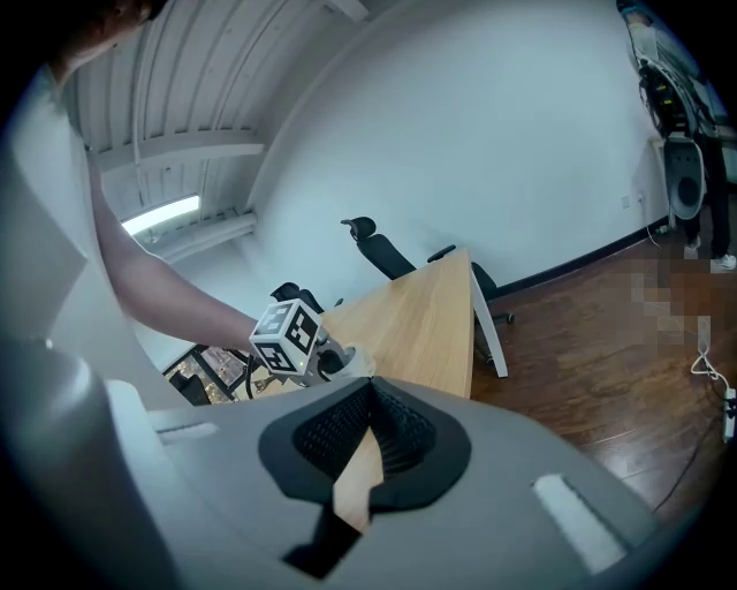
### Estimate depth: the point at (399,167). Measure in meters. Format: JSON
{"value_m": 1.21}

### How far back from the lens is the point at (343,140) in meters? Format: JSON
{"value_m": 1.25}

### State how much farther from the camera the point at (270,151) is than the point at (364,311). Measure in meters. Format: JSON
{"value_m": 0.81}

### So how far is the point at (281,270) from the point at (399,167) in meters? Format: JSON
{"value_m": 2.27}

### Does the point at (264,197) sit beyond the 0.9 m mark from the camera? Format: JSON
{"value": true}

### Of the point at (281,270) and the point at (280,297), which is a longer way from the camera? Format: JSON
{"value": "point at (281,270)"}

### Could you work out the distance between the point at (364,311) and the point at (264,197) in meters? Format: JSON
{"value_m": 2.41}

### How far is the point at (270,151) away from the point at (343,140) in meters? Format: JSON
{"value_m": 1.00}

